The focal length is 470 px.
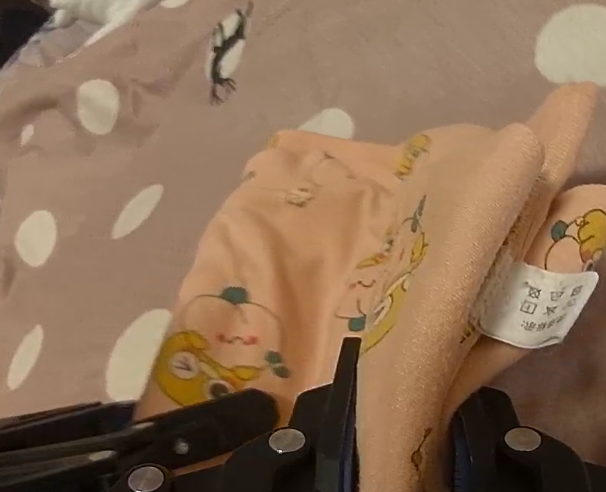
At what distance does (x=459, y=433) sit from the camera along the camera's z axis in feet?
0.267

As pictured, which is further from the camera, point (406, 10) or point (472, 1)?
point (406, 10)

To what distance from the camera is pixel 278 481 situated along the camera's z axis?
0.073 meters

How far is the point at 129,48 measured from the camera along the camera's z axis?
19.82 inches

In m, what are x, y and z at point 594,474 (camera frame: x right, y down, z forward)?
(0.049, 0.042, 0.064)

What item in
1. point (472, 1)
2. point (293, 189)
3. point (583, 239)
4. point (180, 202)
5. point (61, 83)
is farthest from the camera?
point (61, 83)

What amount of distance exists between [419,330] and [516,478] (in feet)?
0.109

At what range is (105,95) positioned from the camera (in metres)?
0.501

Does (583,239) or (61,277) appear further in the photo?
(61,277)

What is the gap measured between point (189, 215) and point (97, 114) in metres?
0.246

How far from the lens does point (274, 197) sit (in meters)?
0.203

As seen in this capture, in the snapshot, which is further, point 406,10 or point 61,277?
point 61,277

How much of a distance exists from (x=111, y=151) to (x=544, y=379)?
1.657ft

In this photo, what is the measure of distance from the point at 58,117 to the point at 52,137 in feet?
0.089

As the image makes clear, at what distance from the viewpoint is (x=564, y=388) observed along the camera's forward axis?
0.137 meters

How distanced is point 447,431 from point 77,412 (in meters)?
0.147

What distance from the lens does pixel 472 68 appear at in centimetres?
27.9

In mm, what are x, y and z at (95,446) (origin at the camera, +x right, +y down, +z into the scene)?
(-58, 52, 108)

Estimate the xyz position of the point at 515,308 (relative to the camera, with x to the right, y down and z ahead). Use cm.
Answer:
(4.5, 1.4, 9.2)

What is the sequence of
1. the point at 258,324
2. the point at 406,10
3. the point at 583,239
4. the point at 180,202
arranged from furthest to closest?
the point at 180,202, the point at 406,10, the point at 258,324, the point at 583,239

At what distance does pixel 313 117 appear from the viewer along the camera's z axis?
354 mm

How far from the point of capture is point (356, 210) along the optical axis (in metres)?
0.187

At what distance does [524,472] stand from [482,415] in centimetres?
1.8
